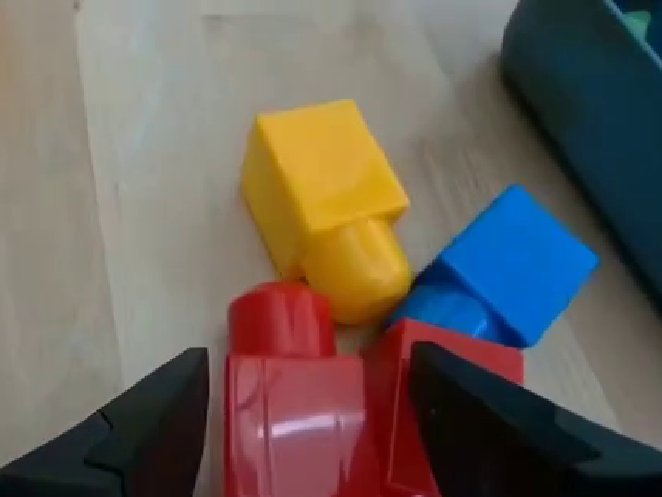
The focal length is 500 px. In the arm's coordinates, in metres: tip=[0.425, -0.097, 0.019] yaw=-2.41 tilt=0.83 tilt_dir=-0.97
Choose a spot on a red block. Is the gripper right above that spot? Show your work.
Red block: pixel (303, 471)
Spot straight below the gripper: (308, 368)
Gap right in the image ≈ -0.002 m
Gap up in the image ≈ -0.022 m
Image right, in the arm's axes = (cos(yaw), sin(yaw)) = (cos(-2.41), sin(-2.41)) = (-0.744, -0.668)
Image up, in the arm's axes = (-sin(yaw), cos(yaw)) = (0.668, -0.744)
Move = gap right · image right + gap up · image up = -0.002 · (-0.744, -0.668) + (-0.022) · (0.668, -0.744) = (-0.013, 0.018) m
Goal = tip + move = (0.425, -0.097) + (-0.013, 0.018) = (0.412, -0.079) m
Distance to move = √((-0.013)² + 0.018²) = 0.022 m
Lined up (within 0.02 m)? 0.022 ≥ 0.02, so no
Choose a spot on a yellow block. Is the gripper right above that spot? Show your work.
Yellow block: pixel (324, 192)
Spot straight below the gripper: (308, 368)
Gap right in the image ≈ 0.003 m
Gap up in the image ≈ 0.043 m
Image right, in the arm's axes = (cos(yaw), sin(yaw)) = (cos(-2.41), sin(-2.41)) = (-0.744, -0.668)
Image up, in the arm's axes = (-sin(yaw), cos(yaw)) = (0.668, -0.744)
Move = gap right · image right + gap up · image up = 0.003 · (-0.744, -0.668) + 0.043 · (0.668, -0.744) = (0.026, -0.034) m
Goal = tip + move = (0.425, -0.097) + (0.026, -0.034) = (0.451, -0.131) m
Distance to move = √(0.026² + (-0.034)²) = 0.043 m
Lined up (within 0.02 m)? 0.043 ≥ 0.02, so no
